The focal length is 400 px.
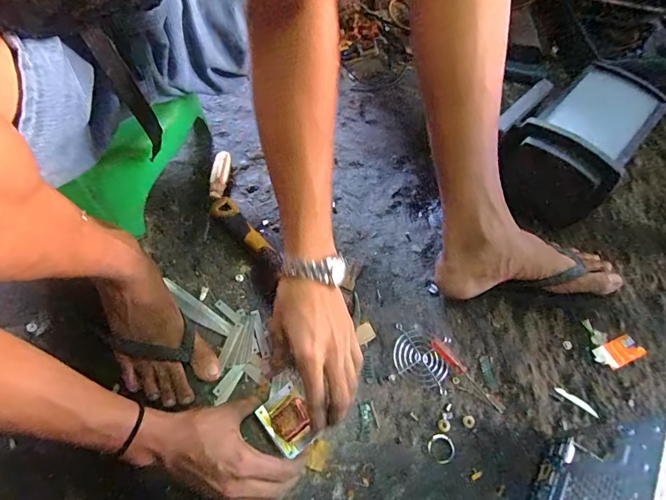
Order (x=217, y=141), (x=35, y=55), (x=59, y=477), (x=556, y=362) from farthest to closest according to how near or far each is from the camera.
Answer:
(x=217, y=141), (x=556, y=362), (x=59, y=477), (x=35, y=55)

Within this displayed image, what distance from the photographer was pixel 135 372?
0.47 m

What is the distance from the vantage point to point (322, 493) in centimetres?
46.0

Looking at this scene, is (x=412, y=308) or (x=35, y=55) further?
(x=412, y=308)

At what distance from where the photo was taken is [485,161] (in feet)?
1.65

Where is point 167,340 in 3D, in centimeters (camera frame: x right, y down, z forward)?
(-19.8, 10.8, 46.6)

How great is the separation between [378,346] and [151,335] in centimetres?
28.8

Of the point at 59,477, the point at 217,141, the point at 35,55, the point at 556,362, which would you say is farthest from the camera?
the point at 217,141

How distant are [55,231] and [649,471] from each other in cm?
51.5

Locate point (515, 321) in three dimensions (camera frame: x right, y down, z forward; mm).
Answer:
(260, 103, 590)

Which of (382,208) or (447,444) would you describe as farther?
(382,208)

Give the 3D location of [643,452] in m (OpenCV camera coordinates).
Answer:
(0.274, 0.180, 0.369)

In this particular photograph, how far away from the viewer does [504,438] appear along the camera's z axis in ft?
1.67

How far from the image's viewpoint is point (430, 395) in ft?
1.71

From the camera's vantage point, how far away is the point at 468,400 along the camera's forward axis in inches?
20.63

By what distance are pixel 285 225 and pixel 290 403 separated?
8.31 inches

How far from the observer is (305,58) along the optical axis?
1.083 feet

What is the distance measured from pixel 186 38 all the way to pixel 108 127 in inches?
5.41

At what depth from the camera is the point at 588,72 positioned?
635 mm

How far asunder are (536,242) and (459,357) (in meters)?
0.18

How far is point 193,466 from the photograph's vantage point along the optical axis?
1.246ft

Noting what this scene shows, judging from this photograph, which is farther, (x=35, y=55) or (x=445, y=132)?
(x=445, y=132)

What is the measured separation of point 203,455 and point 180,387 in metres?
0.11
